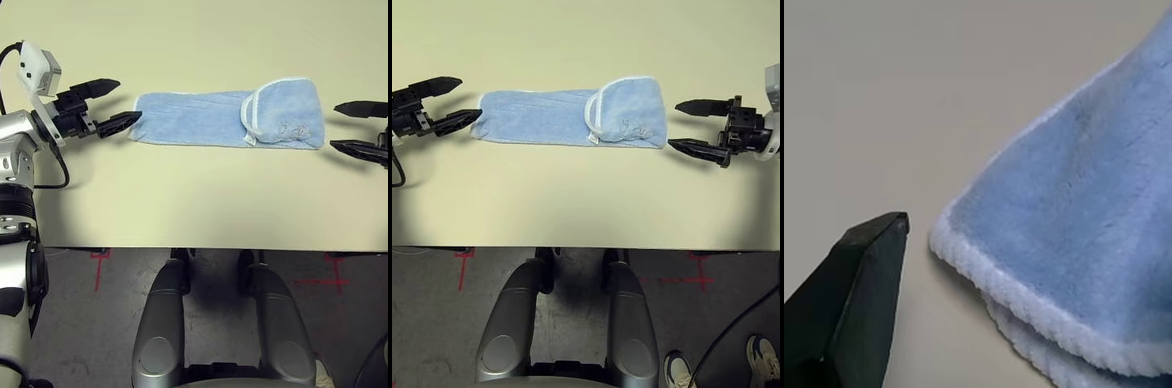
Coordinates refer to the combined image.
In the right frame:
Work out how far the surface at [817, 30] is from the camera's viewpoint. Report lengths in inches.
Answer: 9.2 in
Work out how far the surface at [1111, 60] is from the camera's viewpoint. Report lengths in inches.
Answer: 8.5 in
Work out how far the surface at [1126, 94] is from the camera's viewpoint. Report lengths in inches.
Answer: 6.6 in
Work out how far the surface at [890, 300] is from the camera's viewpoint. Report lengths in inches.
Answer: 4.5 in
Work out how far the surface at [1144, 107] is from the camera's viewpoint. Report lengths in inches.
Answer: 6.5 in
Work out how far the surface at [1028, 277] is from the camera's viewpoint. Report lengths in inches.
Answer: 5.5 in
